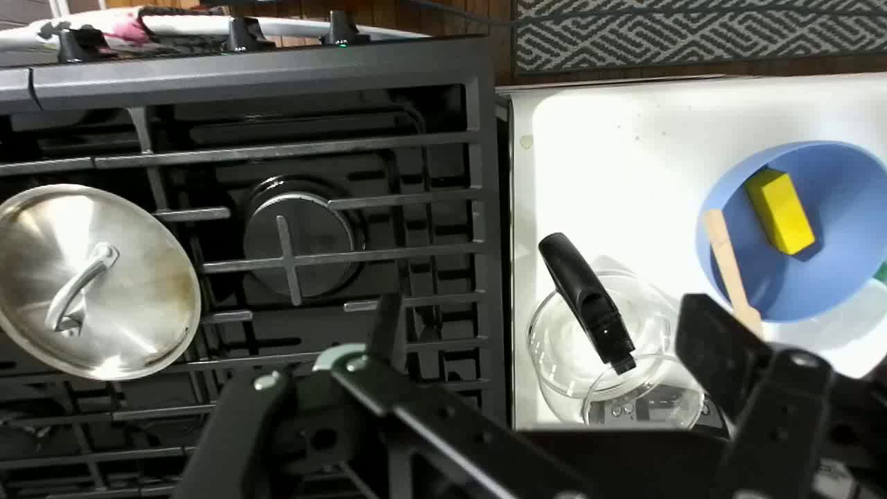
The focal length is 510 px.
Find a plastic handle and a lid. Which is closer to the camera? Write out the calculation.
Plastic handle: pixel (585, 297), depth: about 39.7 cm
Lid: pixel (139, 283), depth: about 46.0 cm
Comparison: 39.7 < 46.0
Closer to the camera: plastic handle
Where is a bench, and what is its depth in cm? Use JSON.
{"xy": [589, 165], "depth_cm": 47.6}
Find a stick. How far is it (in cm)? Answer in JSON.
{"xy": [727, 266], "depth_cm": 45.7}
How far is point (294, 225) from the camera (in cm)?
49.7
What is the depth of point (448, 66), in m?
0.418
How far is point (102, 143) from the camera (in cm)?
45.4
